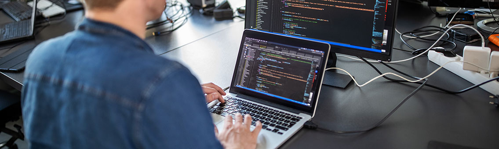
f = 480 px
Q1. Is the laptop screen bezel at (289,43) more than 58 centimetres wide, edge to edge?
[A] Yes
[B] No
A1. [B] No

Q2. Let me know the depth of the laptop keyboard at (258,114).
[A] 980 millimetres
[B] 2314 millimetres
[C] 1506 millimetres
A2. [C] 1506 millimetres

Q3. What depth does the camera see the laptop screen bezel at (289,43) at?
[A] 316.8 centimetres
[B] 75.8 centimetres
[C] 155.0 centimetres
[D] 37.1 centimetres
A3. [C] 155.0 centimetres

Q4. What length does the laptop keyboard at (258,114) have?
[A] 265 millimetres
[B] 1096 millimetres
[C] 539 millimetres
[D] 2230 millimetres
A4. [A] 265 millimetres

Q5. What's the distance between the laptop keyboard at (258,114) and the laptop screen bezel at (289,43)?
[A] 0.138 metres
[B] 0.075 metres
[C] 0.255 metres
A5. [C] 0.255 metres

